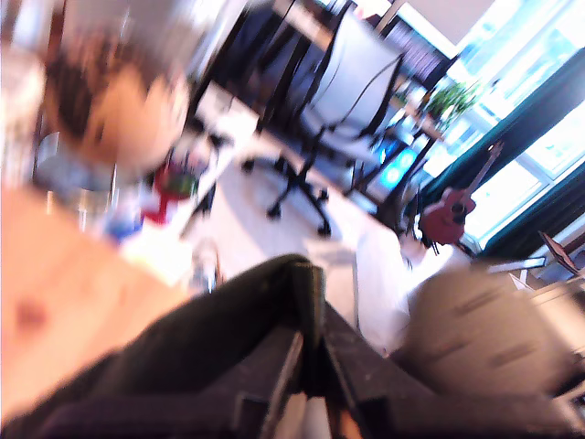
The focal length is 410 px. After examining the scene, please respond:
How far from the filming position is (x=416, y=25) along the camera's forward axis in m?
3.573

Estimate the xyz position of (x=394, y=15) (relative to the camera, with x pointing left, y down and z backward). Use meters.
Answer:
(-0.760, -1.772, -3.456)

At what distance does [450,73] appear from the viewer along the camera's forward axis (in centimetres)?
377.4

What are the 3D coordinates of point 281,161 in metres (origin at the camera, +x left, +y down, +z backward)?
(0.162, -0.494, -3.063)

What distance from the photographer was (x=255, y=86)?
131.37 inches

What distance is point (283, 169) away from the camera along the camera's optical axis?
3030 mm

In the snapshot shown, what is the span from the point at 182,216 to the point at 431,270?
314.1 cm

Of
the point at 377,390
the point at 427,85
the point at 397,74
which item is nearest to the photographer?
the point at 377,390

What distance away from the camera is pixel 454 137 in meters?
4.435

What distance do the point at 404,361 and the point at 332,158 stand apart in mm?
2528

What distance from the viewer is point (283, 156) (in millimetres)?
3103

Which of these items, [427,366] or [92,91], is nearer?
[427,366]

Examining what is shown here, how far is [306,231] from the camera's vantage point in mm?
2813

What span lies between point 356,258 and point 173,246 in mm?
1901

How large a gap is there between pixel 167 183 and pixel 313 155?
155.0 centimetres

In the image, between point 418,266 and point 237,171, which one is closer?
point 237,171

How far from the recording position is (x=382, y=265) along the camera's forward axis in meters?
2.587

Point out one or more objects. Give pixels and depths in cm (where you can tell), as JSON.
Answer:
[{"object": "underwear", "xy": [184, 357]}, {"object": "blurred person", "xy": [101, 101], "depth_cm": 71.5}]
